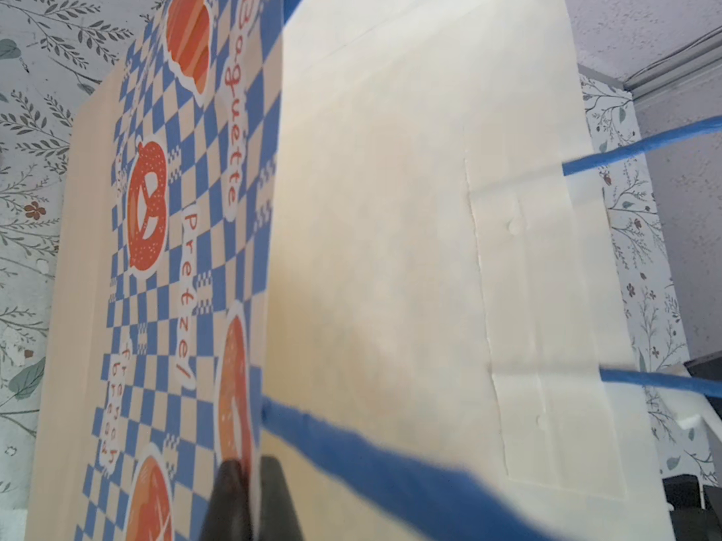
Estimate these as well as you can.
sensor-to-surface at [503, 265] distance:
26.4 cm
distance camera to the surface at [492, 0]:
23.8 cm
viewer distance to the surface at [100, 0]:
35.2 cm
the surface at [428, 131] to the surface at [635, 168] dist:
64.8 cm
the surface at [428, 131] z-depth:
26.4 cm
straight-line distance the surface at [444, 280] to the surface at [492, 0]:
13.9 cm
